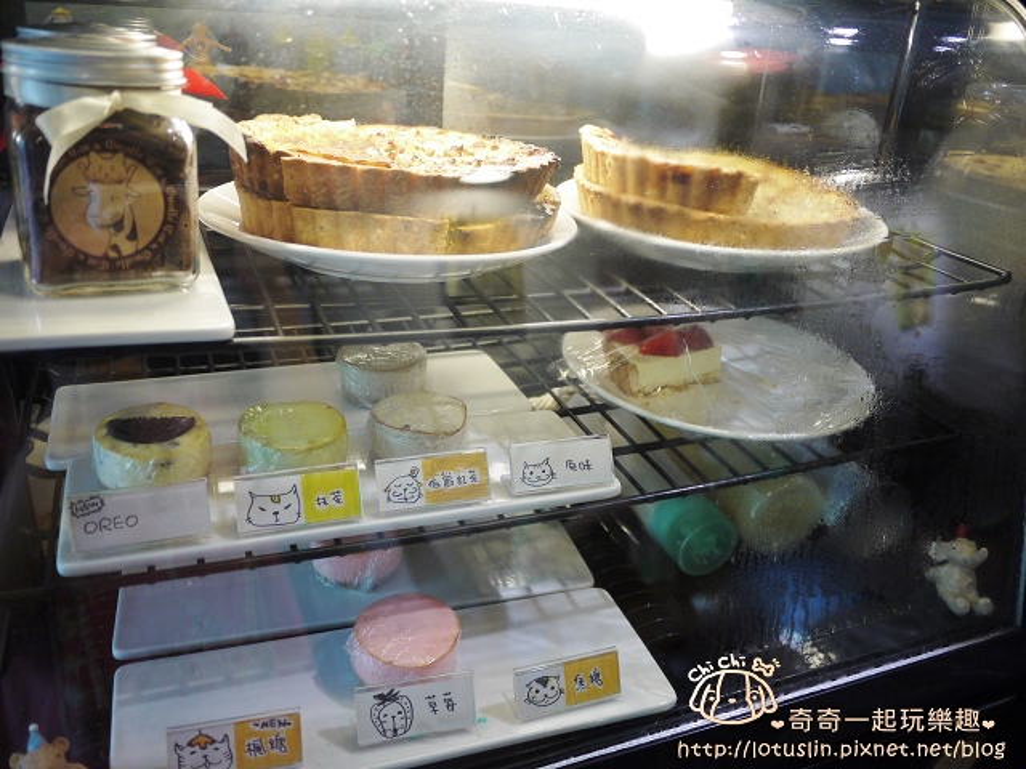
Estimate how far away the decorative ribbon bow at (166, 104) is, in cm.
41.1
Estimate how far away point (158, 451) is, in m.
0.514
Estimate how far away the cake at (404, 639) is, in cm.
52.5
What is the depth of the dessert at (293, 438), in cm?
52.8
